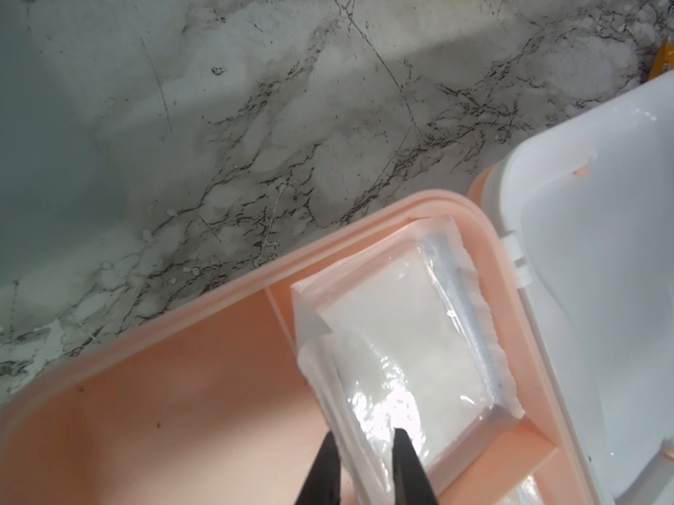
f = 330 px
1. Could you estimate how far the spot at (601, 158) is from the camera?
5.8 in.
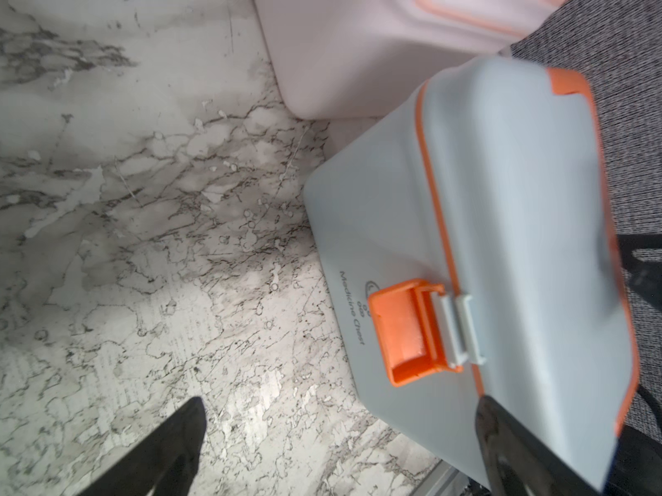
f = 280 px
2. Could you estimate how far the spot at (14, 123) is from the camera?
5.6 in.
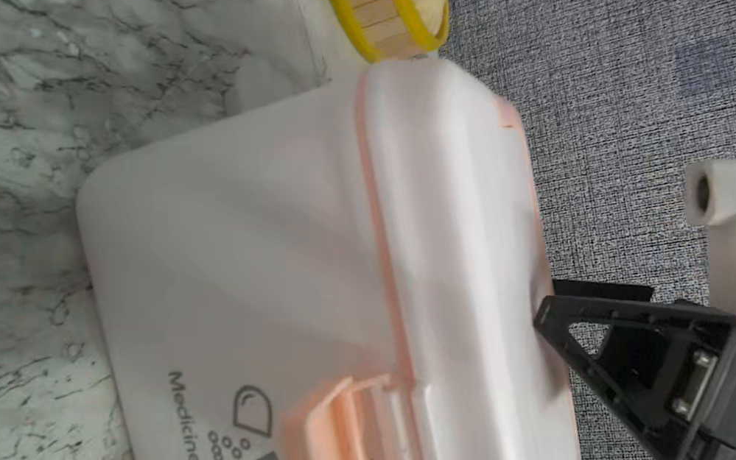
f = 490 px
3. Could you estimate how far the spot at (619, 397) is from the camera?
7.5 in.
